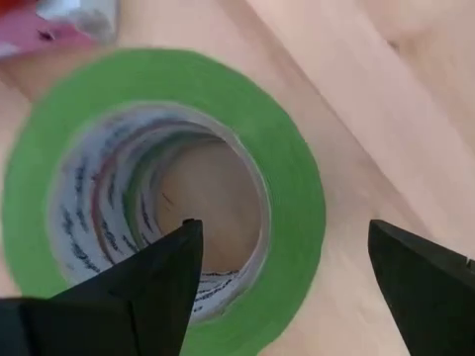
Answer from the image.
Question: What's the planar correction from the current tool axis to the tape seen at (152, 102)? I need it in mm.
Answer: left 46; up 44

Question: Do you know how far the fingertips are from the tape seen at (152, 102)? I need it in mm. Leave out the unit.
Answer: 65

